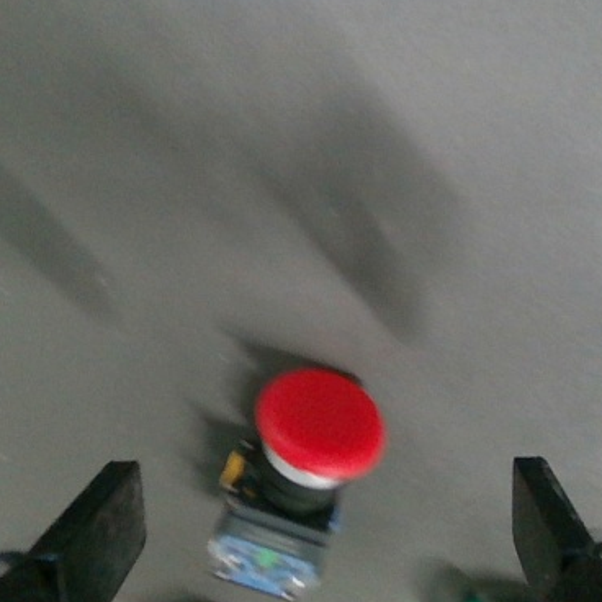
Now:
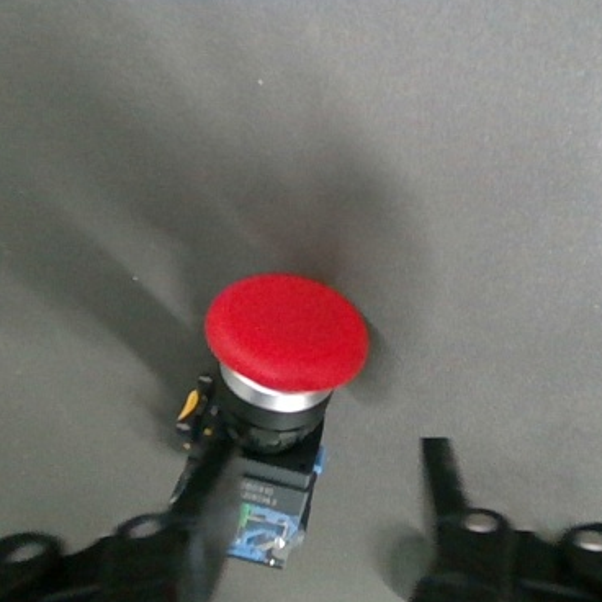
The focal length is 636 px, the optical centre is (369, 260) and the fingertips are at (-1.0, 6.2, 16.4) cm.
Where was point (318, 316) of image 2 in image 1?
[347, 417]
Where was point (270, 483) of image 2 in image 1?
[293, 537]
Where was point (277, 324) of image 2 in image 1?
[312, 421]
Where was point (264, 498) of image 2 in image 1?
[286, 548]
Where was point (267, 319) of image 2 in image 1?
[305, 415]
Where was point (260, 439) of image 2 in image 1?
[289, 503]
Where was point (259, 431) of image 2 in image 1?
[288, 497]
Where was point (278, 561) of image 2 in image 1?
[294, 597]
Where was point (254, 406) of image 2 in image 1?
[288, 480]
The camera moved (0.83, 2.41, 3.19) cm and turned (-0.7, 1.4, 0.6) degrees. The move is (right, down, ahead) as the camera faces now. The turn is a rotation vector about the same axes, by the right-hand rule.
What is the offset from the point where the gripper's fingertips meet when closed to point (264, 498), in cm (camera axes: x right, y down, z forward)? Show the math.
Match in image 1: (286, 548)
Lens distortion: small
Without the rotation = (286, 548) rotated by (0.7, -1.4, -0.6) degrees = (274, 541)
Shift in y = 541 - 498 = 43 px
Pixels from centre = 541 - 260 = 281 px
Depth = (focal length × move down - pixels from centre × move ahead) / shift = (636 × 2.41 - 281 × 3.19) / 43 = (1532.76 - 896.39) / 43 = 636.37 / 43 = 14.8 cm
Right of the camera = (x - centre x) × depth / focal length = (264 - 369) × 14.8 / 636 = -2.4 cm
Down from the camera = (y - centre y) × depth / focal length = (498 - 260) × 14.8 / 636 = 5.5 cm
From the fingertips = (right, down, depth) - fingertips = (-2.4, 5.5, 14.8) - (-1.0, 6.2, 16.4) = (-1.4, -0.7, -1.6) cm
If I closed now, would that point be between the fingertips? yes
